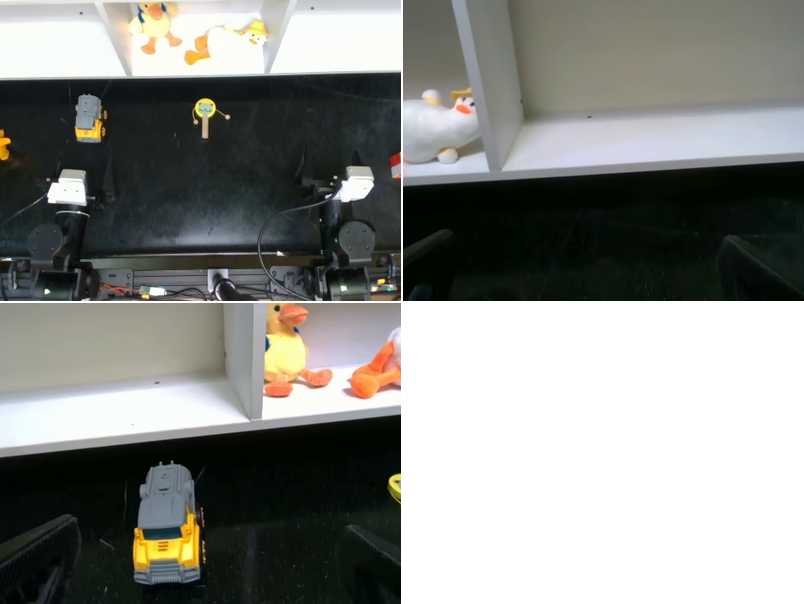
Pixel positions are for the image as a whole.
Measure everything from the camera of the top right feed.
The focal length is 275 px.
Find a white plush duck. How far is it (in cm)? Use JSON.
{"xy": [427, 129], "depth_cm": 31.5}
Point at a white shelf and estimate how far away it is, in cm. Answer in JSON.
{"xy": [672, 137], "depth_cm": 37.7}
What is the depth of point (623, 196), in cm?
40.9
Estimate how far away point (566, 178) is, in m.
0.461
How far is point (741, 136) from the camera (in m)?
0.372
